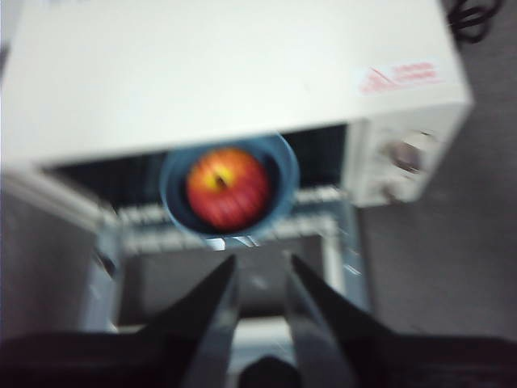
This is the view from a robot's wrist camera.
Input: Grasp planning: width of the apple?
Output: 2.9 inches
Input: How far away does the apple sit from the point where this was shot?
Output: 11.9 inches
